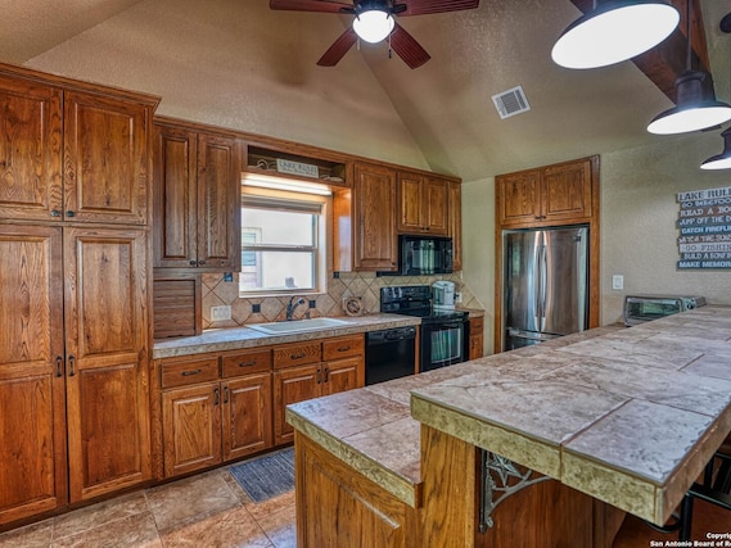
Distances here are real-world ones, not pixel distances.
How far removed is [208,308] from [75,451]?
4.13 feet

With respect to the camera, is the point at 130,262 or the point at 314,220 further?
the point at 314,220

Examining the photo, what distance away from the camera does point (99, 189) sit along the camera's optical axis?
7.03 ft

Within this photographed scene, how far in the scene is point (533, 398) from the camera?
0.77m

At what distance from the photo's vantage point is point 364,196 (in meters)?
3.70

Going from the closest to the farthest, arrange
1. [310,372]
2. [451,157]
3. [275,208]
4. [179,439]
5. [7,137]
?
[7,137] → [179,439] → [310,372] → [275,208] → [451,157]

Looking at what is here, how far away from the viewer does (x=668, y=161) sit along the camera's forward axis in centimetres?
325

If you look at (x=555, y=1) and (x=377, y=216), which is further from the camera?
(x=377, y=216)

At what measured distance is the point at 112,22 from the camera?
2.63 m

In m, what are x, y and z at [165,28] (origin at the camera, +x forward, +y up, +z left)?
(2.82, 1.82, 1.49)

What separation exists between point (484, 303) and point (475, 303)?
13 centimetres

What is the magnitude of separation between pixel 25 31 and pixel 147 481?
269cm

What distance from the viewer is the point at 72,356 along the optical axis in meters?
2.07

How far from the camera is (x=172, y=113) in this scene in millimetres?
2887

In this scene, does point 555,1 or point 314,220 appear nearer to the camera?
point 555,1

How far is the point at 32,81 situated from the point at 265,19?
1886 mm

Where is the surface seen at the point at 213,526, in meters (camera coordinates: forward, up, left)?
(2.06, -1.36, 0.82)

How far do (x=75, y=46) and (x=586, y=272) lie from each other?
14.5 ft

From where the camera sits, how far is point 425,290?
15.1 feet

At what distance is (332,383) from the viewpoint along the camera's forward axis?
3.10m

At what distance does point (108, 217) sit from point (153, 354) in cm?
85

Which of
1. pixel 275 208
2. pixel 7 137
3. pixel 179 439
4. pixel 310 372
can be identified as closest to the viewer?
pixel 7 137

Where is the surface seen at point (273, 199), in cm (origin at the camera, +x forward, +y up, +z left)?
(349, 68, 84)
